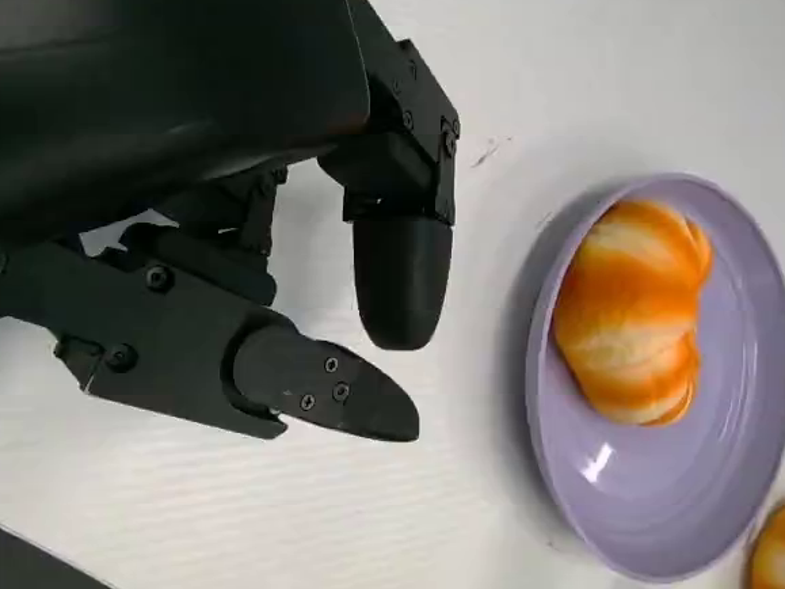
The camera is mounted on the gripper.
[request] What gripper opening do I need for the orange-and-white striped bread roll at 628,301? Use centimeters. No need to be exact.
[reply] 6
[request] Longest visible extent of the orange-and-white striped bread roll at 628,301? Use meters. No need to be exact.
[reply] 0.10
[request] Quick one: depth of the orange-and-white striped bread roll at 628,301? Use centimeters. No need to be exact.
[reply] 22
